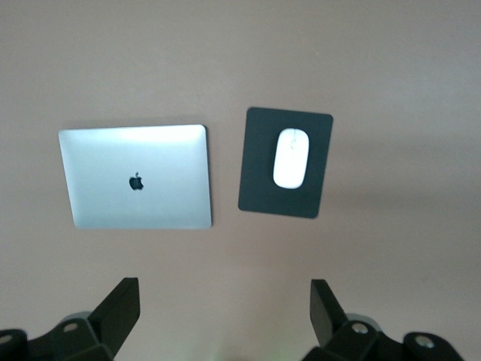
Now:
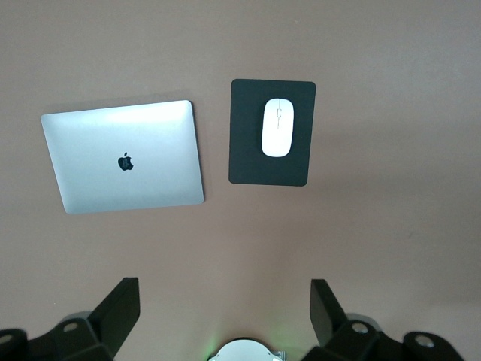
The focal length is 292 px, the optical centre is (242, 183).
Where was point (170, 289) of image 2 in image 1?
[172, 311]
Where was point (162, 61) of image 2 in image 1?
[180, 85]
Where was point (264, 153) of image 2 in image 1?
[276, 183]
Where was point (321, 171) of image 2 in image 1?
[333, 205]
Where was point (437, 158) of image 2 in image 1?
[458, 200]
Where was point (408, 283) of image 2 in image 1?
[420, 329]
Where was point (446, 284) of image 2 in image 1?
[463, 334]
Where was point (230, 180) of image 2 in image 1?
[239, 208]
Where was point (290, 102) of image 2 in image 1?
[305, 133]
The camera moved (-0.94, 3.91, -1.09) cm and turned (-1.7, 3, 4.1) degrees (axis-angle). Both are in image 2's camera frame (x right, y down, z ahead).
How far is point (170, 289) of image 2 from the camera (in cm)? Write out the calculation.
Match in image 1: (172, 311)
Lens distortion: small
Corrected for the turn = (172, 311) rotated by (1.7, -3, -4.1) degrees = (166, 308)
Parallax in y = 308 - 289 = 19 px
Pixels from centre = 308 - 183 = 125 px
Depth = (focal length * move down - pixels from centre * move ahead) / parallax = (292 * 3.91 - 125 * (-1.09)) / 19 = (1141.72 - (-136.25)) / 19 = 1277.97 / 19 = 67.3 cm
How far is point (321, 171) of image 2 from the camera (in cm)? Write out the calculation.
Match in image 1: (333, 205)
Lens distortion: small
Corrected for the turn = (333, 205) rotated by (1.7, -3, -4.1) degrees = (317, 190)
Parallax in y = 190 - 171 = 19 px
Pixels from centre = 190 - 183 = 7 px
Depth = (focal length * move down - pixels from centre * move ahead) / parallax = (292 * 3.91 - 7 * (-1.09)) / 19 = (1141.72 - (-7.63)) / 19 = 1149.35 / 19 = 60.5 cm
